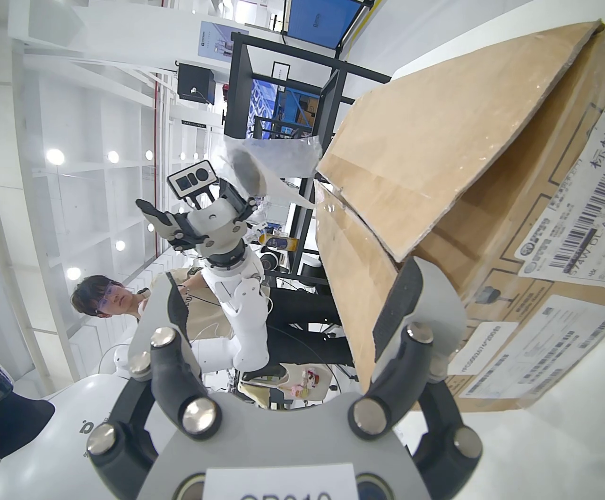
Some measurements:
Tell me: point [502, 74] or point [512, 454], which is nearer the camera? Point [502, 74]
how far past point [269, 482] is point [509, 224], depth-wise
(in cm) Around 5.3 cm
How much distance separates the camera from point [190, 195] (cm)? Around 31.6 cm
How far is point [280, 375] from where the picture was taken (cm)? Around 113.1 cm
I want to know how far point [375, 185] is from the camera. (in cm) Around 16.7 cm
